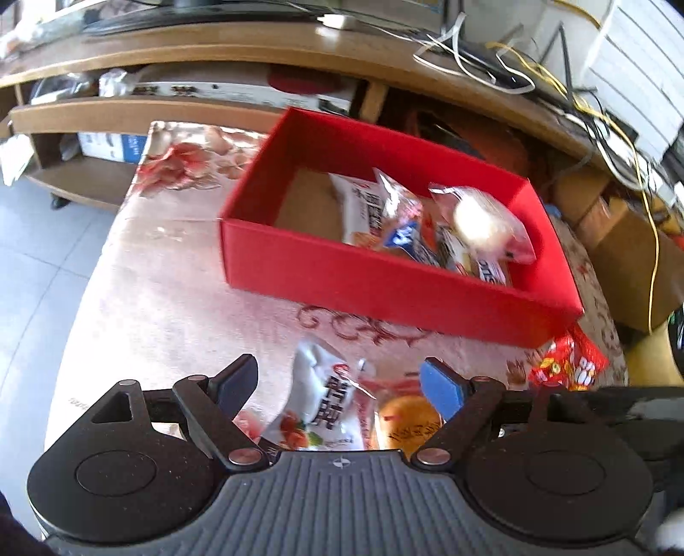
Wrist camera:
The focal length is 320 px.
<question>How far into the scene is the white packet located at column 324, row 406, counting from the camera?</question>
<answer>18.2 centimetres.</answer>
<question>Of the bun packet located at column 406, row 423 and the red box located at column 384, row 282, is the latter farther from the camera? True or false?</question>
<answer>True.</answer>
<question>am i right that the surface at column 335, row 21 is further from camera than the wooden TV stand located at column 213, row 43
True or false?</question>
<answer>True.</answer>
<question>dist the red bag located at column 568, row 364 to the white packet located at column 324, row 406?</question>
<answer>21.8 centimetres.</answer>
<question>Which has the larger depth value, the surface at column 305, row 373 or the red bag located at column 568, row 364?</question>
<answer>The red bag located at column 568, row 364.</answer>
